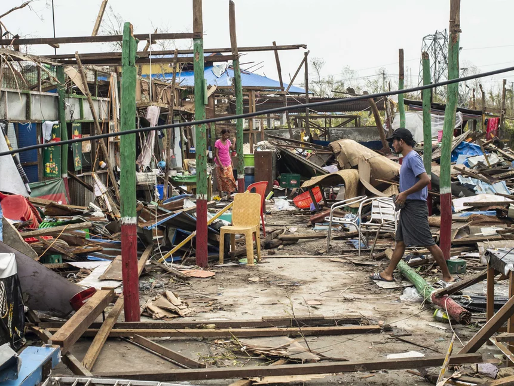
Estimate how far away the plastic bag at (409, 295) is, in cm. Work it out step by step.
Edge pixels: (399, 297), (423, 298)
True size ≈ 29.1 cm
Size in pixels = √((423 - 399)² + (298 - 297)²) = 24 px
Focal length ≈ 600 px
Depth = focal length × true size / size in pixels = 600 × 29.1 / 24 = 727.5 cm
